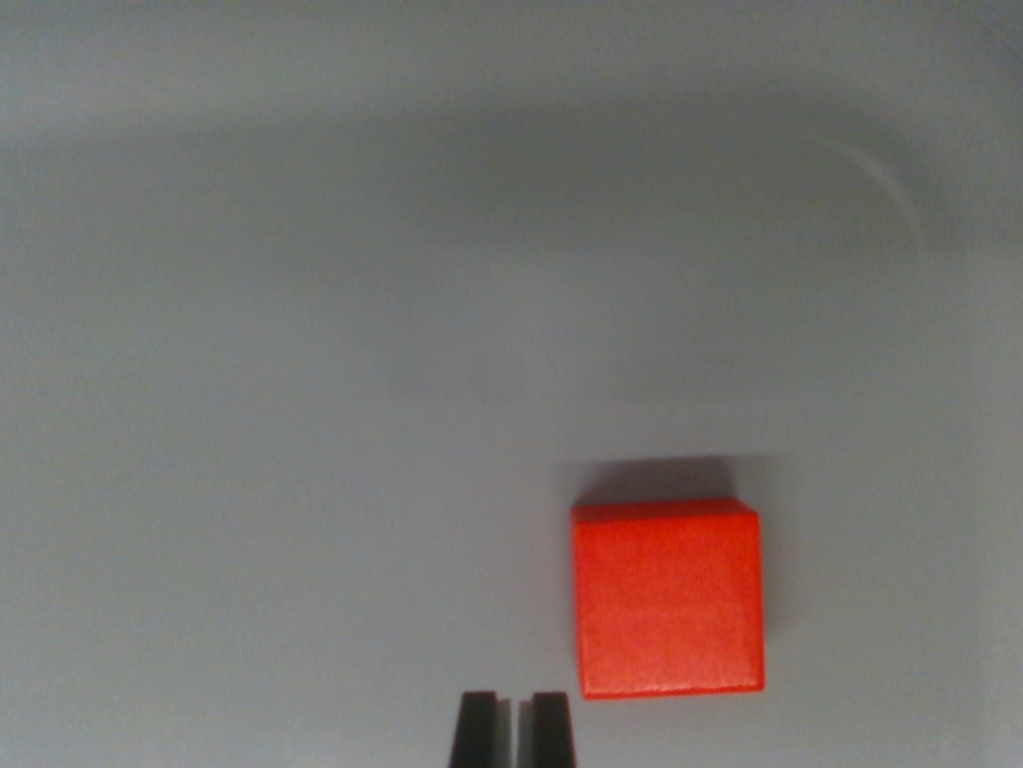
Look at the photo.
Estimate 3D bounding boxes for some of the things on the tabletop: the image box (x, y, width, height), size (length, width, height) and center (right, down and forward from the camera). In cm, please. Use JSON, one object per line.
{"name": "red cube", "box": [572, 499, 192, 200], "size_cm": [4.5, 4.5, 2.2], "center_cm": [3.8, 5.3, 24.8]}

